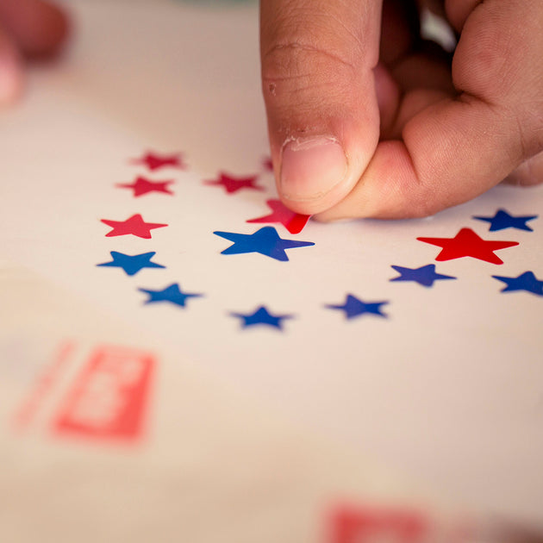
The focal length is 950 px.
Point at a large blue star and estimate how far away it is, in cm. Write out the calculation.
Pixel: (261, 243)
Opposite edges: (213, 233), (314, 244)
Size in the image = √((314 - 213)² + (244 - 233)²) = 102 px
Real size ≈ 1.7 cm
Distance = focal length · real size / size in the image = 950 · 1.7 / 102 = 15.8 cm
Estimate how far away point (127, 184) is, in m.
0.18
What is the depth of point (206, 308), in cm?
13.9
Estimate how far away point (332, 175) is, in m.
0.16
